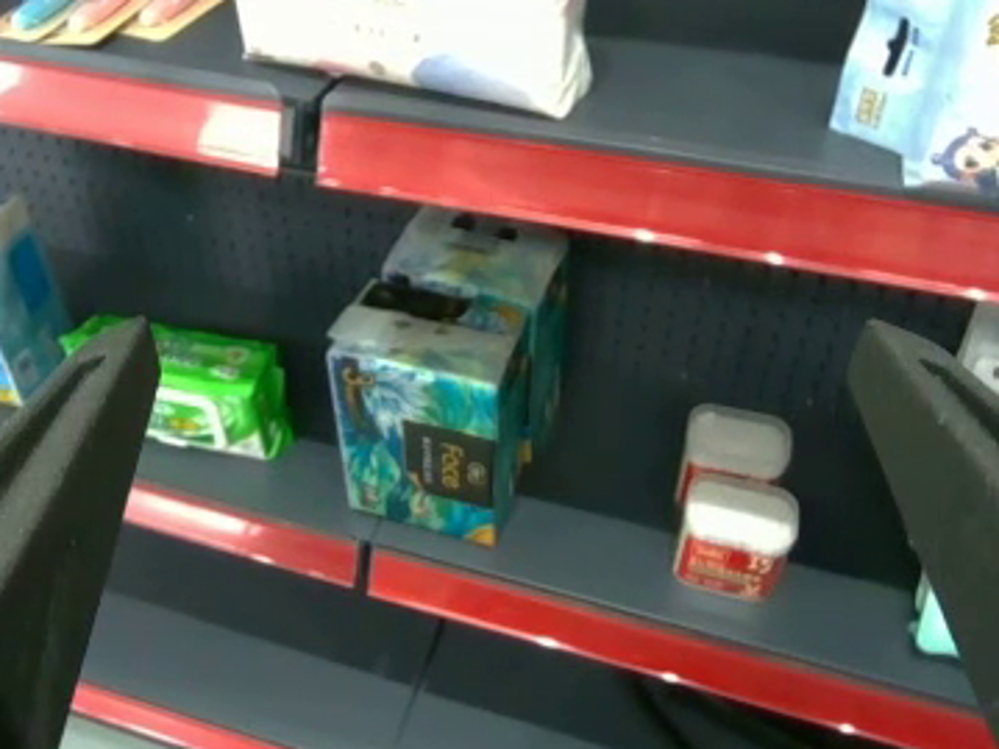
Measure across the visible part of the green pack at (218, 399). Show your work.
Actual size ≈ 9.5 cm
Endpoints: (211, 447), (228, 337)
Apparent size = √((228 - 211)² + (447 - 337)²) = 111 px
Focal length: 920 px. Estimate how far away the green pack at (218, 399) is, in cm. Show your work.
Depth = focal length · actual size / apparent size = 920 · 9.5 / 111 = 78.7 cm
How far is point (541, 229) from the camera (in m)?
0.749
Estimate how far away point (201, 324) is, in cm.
92.2
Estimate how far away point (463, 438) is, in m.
0.670
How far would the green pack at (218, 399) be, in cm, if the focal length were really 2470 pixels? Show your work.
Depth = focal length · actual size / apparent size = 2470 · 9.5 / 111 = 211.4 cm
